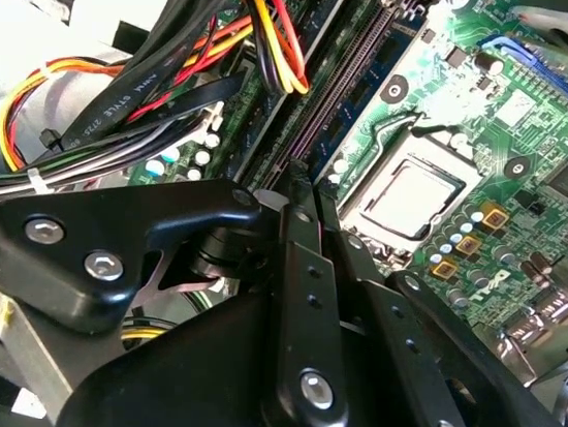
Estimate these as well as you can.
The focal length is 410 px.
Is the spot at pixel (10,422) out past 20 inches from the camera? Answer yes or no.

no

Check whether the distance from the camera to the spot at pixel (438,31) exceeds 4 inches. Answer yes or no.

yes

So how far away from us is the spot at pixel (182,112) in this picture (inches)?

4.5

how far is it the spot at pixel (182,112) to the spot at pixel (438,31)
Measure in inches.

4.1

How much further from the camera does the spot at pixel (390,100) appear to be than the spot at pixel (482,346) (inches)?

2.6

What's the depth to the spot at pixel (561,359) (inches)?

7.8

What's the depth to the spot at pixel (208,157) (inches)?

6.5

Please compute the straight-line distance between the spot at pixel (10,422) and the spot at pixel (208,157). Measure in inches.

6.8

